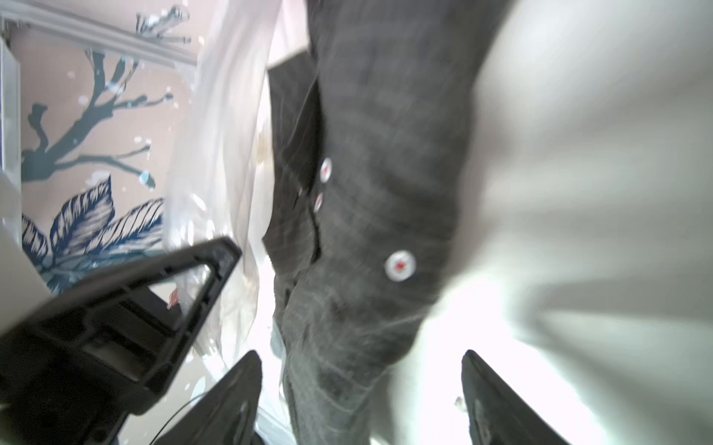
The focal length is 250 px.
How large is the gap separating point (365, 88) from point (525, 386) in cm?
13.6

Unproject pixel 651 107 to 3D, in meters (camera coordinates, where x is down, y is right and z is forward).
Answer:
(-0.032, 0.088, 0.074)

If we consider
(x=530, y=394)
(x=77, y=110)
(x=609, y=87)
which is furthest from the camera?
(x=77, y=110)

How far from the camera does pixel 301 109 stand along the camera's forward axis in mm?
162

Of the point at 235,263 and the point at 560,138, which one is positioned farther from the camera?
the point at 235,263

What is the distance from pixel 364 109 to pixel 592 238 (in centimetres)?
9.7

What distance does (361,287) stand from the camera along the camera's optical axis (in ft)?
0.386

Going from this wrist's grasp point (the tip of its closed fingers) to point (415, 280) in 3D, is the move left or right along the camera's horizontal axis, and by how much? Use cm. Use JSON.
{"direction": "right", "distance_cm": 2.6}

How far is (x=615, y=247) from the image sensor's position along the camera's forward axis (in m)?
0.083

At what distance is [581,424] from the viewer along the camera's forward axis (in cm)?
9.0

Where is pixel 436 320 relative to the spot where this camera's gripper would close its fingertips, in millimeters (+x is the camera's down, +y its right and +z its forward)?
(0, 43, 39)

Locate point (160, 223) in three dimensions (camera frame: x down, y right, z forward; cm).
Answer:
(0.6, -49.2, 63.0)

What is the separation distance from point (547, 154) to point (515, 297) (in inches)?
2.18

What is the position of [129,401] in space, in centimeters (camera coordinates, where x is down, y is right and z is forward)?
(7.9, -10.6, 11.7)

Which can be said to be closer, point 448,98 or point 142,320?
point 448,98

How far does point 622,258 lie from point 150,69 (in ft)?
2.926

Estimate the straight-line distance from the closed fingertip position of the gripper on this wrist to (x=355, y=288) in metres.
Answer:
0.032

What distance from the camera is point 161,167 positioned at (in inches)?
24.98

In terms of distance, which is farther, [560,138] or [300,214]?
[300,214]

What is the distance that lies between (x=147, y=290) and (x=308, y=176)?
0.105 m

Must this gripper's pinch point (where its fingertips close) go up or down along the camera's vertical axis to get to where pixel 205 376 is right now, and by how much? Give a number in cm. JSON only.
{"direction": "down", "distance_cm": 33.5}

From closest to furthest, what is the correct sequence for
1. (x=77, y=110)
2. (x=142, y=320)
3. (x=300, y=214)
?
(x=142, y=320) < (x=300, y=214) < (x=77, y=110)

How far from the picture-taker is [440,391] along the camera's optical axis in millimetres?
133

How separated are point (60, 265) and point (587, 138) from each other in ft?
2.749

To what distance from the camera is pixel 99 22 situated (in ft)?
1.810

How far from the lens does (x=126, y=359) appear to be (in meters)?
0.114

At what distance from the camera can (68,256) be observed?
534mm
